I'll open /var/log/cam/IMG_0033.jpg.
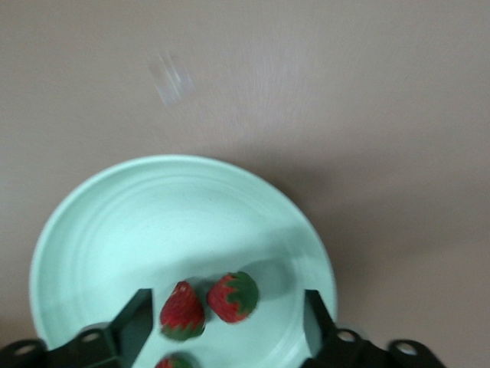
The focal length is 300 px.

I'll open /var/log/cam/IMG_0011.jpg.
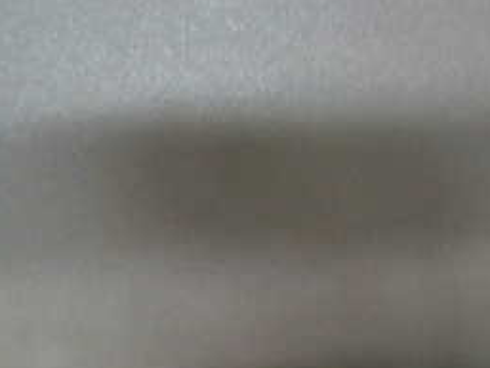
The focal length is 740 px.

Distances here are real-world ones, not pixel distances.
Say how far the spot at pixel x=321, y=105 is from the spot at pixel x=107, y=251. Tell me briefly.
Around 5.1 centimeters.
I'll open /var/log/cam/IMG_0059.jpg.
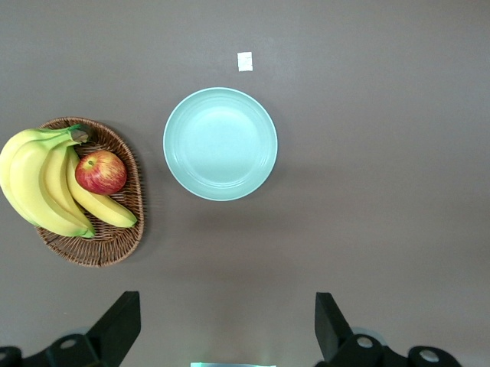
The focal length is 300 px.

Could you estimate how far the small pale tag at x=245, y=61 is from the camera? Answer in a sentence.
The depth is 50.1 centimeters.
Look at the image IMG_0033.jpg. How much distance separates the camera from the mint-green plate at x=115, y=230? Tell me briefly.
Close to 20.5 centimeters.
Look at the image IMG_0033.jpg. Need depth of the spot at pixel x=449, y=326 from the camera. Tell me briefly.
Around 20.9 centimeters.
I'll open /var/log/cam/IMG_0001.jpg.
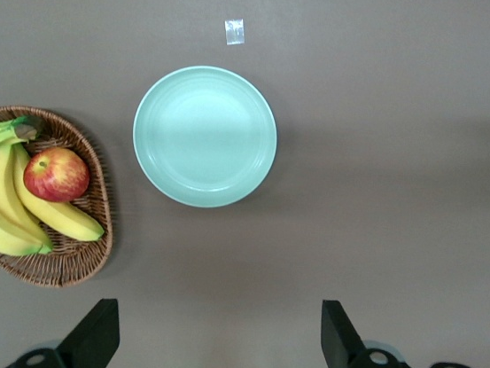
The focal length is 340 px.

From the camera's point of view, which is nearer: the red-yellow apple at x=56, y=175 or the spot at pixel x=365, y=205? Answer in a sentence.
The red-yellow apple at x=56, y=175 is closer.
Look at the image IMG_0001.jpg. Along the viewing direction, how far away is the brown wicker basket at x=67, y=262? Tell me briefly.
54.3 centimeters or so.
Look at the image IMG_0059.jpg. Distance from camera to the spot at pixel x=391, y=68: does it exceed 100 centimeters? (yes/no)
No
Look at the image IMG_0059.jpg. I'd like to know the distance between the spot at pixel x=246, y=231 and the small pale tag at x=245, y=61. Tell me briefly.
Just about 31.0 centimeters.
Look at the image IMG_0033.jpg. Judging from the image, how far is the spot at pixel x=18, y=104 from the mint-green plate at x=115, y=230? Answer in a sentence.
My estimate is 10.8 centimeters.
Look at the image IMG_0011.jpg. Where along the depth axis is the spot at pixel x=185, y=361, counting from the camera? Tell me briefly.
Roughly 15.2 centimeters from the viewpoint.
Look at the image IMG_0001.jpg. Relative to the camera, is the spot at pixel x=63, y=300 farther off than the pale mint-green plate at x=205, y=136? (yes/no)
Yes
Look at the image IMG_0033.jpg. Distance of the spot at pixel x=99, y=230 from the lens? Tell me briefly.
Around 20.4 centimeters.
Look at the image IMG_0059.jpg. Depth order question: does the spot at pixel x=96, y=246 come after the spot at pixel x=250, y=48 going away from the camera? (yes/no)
Yes
